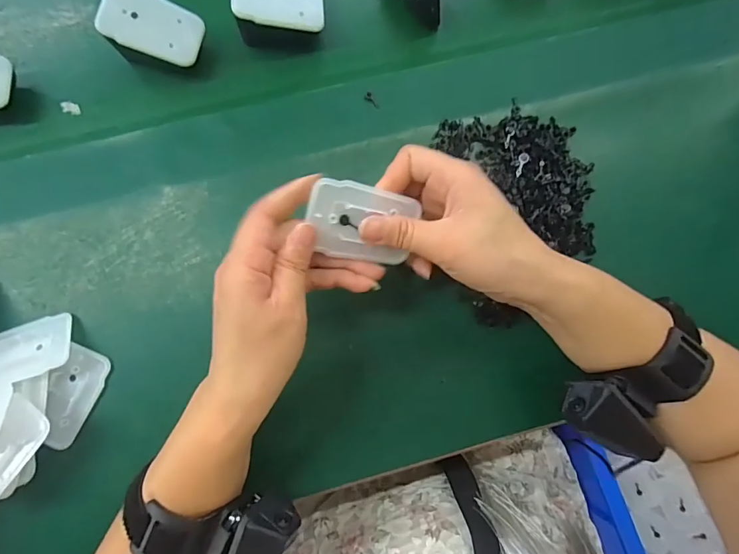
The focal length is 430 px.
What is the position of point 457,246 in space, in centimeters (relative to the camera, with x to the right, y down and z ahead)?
(4.9, -1.7, 24.3)

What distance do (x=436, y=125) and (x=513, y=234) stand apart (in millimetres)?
147

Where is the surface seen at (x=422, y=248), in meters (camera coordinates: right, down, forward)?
(0.030, -0.016, 0.250)

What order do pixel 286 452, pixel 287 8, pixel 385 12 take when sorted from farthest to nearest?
pixel 385 12
pixel 287 8
pixel 286 452

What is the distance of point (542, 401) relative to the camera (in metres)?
0.304

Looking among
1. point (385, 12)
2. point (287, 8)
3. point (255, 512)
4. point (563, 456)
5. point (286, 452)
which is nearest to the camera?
point (255, 512)

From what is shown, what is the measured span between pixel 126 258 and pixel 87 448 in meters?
0.139

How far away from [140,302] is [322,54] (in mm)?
243

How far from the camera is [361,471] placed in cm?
30.4

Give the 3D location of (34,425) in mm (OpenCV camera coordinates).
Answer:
(-216, 96, 267)

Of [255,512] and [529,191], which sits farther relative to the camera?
[529,191]

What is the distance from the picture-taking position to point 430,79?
354 millimetres

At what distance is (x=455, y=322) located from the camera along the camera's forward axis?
327 millimetres

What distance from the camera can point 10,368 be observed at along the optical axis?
281 millimetres

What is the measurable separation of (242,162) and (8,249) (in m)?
0.182

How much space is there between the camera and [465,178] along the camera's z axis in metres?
0.244

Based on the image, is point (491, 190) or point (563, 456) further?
point (563, 456)

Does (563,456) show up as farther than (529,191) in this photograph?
Yes

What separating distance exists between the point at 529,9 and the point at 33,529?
555 mm

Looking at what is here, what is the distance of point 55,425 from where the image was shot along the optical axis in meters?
0.288

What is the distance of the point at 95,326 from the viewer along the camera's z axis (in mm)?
306

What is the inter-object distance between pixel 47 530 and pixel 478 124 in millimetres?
436

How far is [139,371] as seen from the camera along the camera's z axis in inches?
12.02
